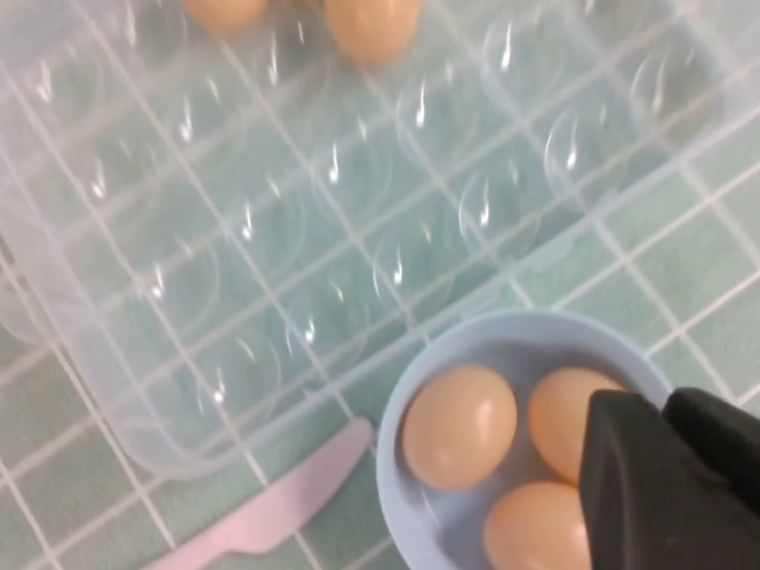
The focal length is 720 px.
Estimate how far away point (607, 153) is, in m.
0.336
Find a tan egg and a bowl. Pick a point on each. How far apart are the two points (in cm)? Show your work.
Tan egg: at (460, 422), depth ≈ 28.2 cm
Bowl: at (434, 525), depth ≈ 30.7 cm
Offset in the image plane ≈ 4.9 cm
Depth offset = 30.7 − 28.2 = 2.5 cm
Total distance = √(offset in the image plane² + depth offset²) = √(4.9² + 2.5²) = 5.5 cm
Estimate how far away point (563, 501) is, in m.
0.277
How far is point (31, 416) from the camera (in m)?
0.334
